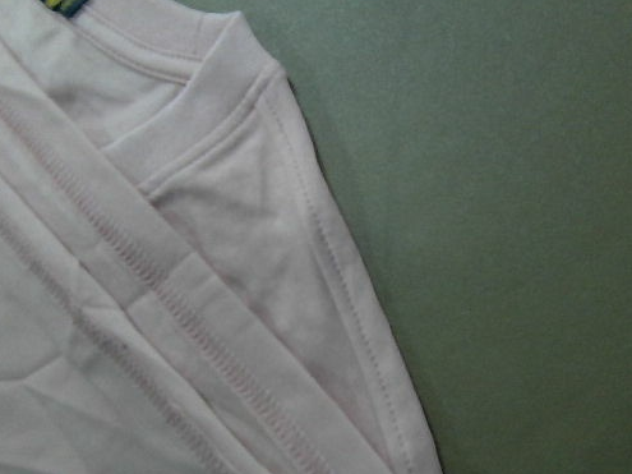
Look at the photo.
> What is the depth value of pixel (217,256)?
Approximately 17.9cm
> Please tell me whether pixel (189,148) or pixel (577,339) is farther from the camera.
Pixel (189,148)
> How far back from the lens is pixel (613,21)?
Approximately 15.6cm
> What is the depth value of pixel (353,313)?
Approximately 16.6cm
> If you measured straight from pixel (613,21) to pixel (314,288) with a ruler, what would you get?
Approximately 10.9cm
